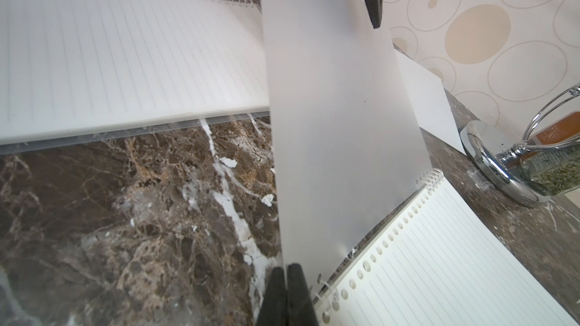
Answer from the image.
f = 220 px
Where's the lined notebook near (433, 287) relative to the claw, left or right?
right
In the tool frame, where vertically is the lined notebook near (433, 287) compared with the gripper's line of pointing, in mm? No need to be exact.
down 74
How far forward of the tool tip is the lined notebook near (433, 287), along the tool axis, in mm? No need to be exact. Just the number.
46
